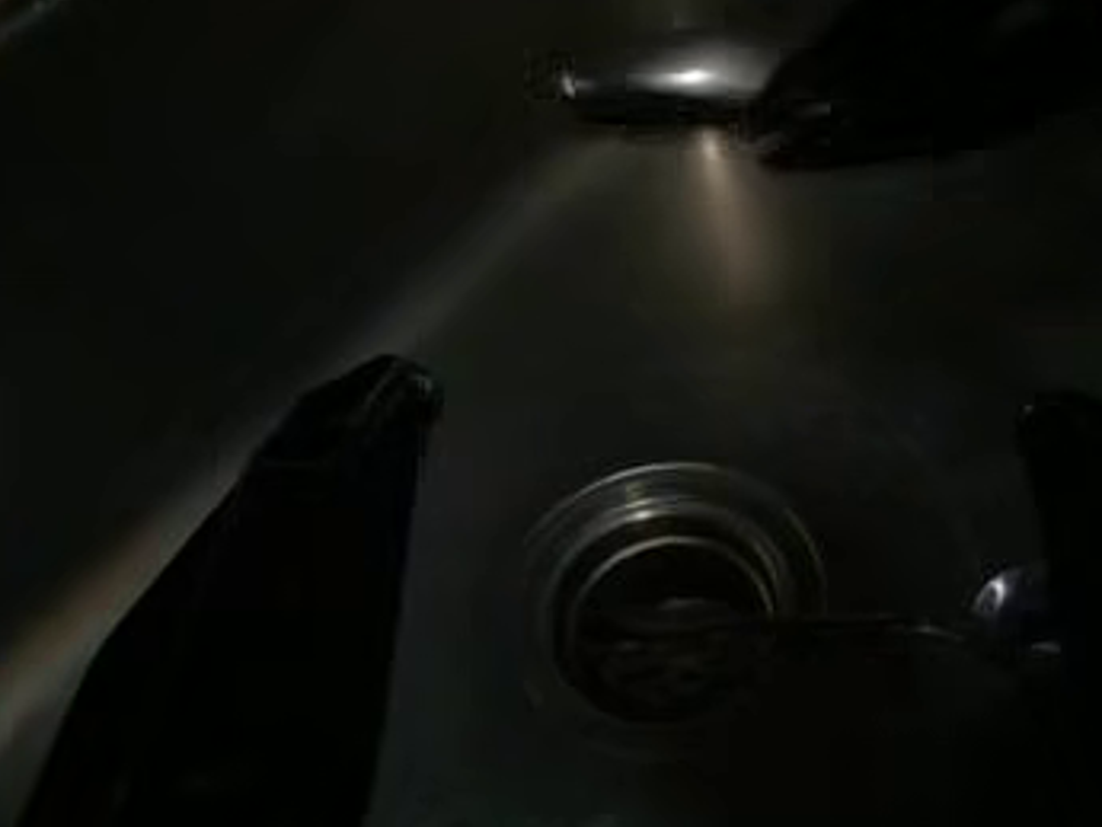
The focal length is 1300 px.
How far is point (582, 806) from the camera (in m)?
0.392
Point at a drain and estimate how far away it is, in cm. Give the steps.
Location: (659, 553)
Endpoints: (531, 595), (822, 595)
Size in the image = 822 - 531 = 291 px
True size ≈ 9.8 cm
Distance from the camera = focal length * true size / size in the image = 1300 * 9.8 / 291 = 43.8 cm
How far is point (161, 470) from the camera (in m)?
0.443
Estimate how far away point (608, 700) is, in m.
0.416
